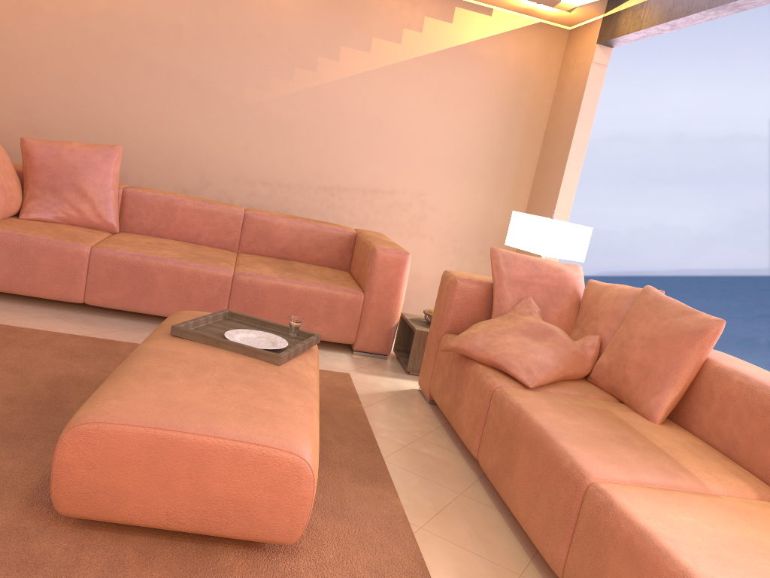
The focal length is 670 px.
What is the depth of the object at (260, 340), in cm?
251.9
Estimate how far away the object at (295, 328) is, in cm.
266.9
